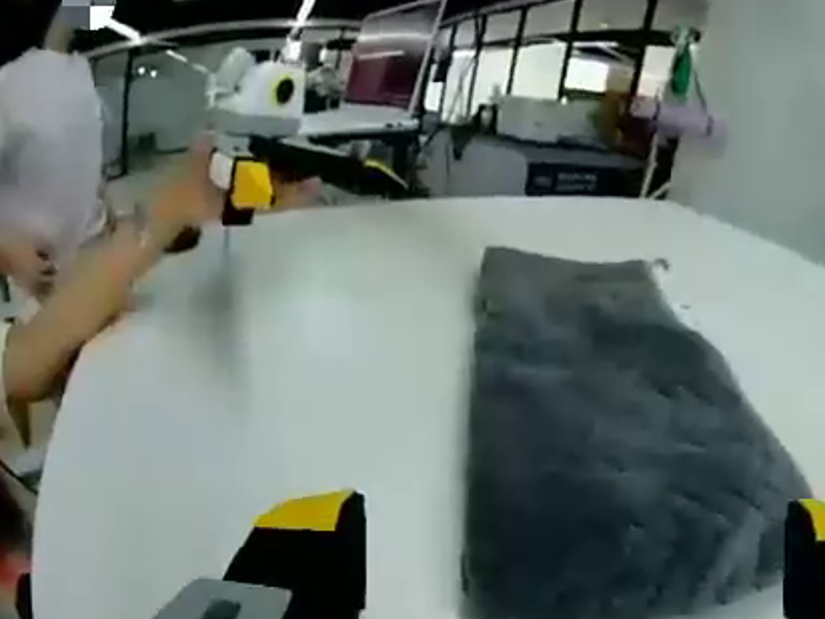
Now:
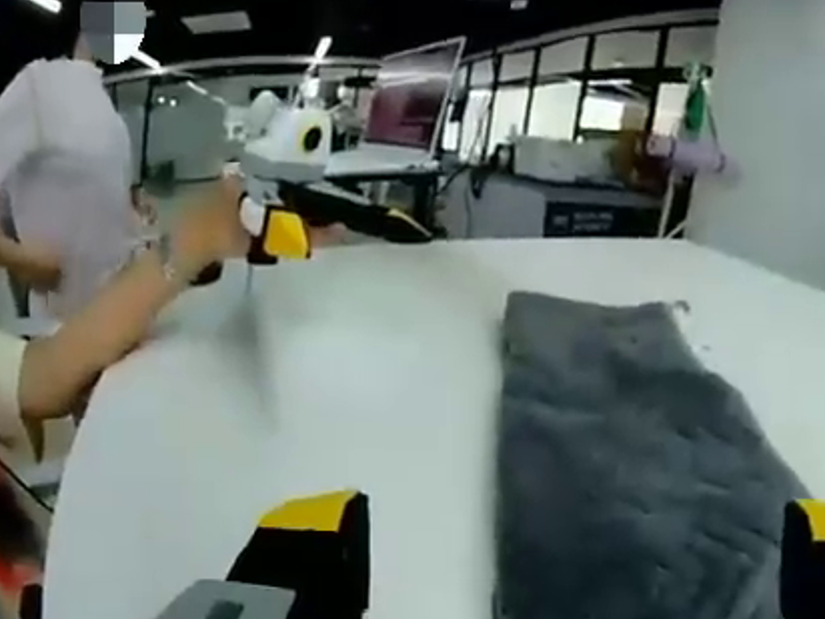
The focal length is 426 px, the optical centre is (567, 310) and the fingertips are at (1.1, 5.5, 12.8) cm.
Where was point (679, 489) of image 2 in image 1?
[656, 448]
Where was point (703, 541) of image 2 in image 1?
[680, 501]
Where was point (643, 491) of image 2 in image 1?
[619, 450]
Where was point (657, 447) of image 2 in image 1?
[636, 406]
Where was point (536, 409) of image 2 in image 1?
[511, 365]
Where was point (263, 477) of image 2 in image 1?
[240, 449]
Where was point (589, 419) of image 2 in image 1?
[565, 375]
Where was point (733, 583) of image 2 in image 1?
[709, 545]
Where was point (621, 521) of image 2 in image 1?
[596, 481]
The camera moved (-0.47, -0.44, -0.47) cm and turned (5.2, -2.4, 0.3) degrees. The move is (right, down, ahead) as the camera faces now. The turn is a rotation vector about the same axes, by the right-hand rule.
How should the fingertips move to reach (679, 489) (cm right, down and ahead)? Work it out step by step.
Same point in image 1: (656, 448)
Lens distortion: too large to triangulate
Depth by eye ≈ 20.4 cm
Right of the camera ≈ 5.9 cm
Down from the camera ≈ 9.4 cm
From the fingertips = (right, down, depth) − fingertips = (5.9, 9.4, 20.4) − (1.1, 5.5, 12.8) = (4.8, 3.9, 7.6) cm
Between the fingers? no
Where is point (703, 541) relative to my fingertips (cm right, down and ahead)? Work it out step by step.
Same point in image 1: (680, 501)
Lens distortion: too large to triangulate
Depth by eye ≈ 17.2 cm
Right of the camera ≈ 6.4 cm
Down from the camera ≈ 10.9 cm
From the fingertips = (right, down, depth) − fingertips = (6.4, 10.9, 17.2) − (1.1, 5.5, 12.8) = (5.3, 5.4, 4.4) cm
Between the fingers? no
